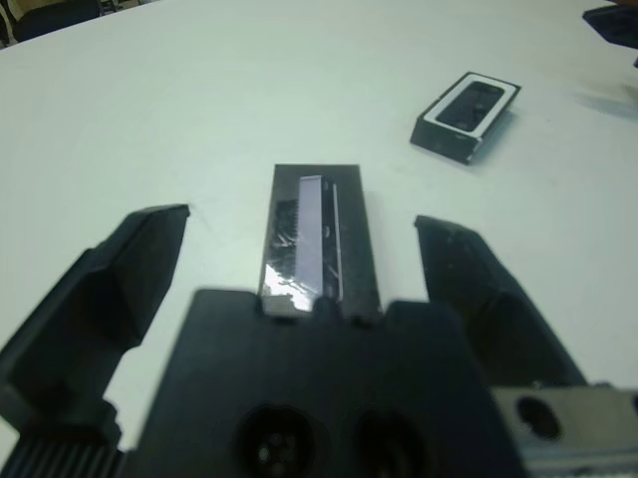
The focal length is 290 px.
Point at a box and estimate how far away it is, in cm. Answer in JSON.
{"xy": [317, 251], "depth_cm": 14.3}
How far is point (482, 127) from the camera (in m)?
0.213
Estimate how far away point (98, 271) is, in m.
0.069
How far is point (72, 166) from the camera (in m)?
0.227
